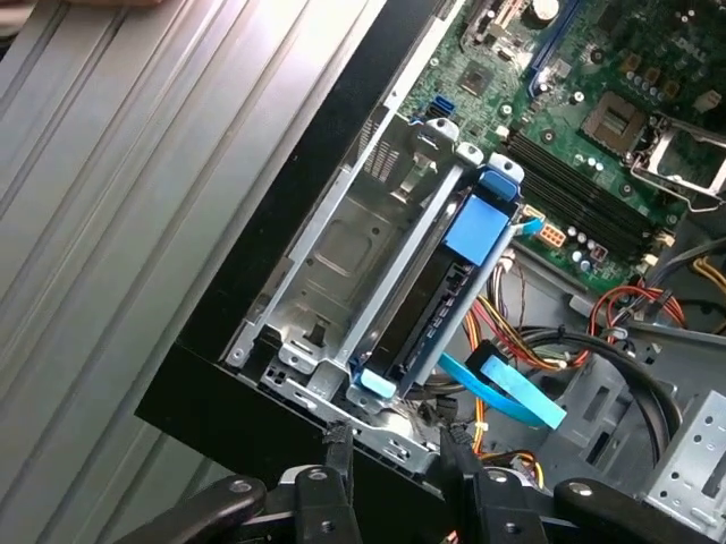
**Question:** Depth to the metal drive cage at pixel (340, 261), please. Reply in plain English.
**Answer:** Estimated at 355 mm.

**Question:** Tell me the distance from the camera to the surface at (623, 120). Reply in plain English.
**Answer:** Roughly 348 mm from the viewpoint.

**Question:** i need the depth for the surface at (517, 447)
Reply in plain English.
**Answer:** Close to 362 mm.

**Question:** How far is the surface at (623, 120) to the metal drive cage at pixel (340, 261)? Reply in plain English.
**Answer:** About 247 mm.

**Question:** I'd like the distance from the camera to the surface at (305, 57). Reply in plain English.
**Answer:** The surface at (305, 57) sits about 352 mm away.

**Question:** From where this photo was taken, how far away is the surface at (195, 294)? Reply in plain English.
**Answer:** About 350 mm from the camera.

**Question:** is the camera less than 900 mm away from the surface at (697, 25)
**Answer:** yes

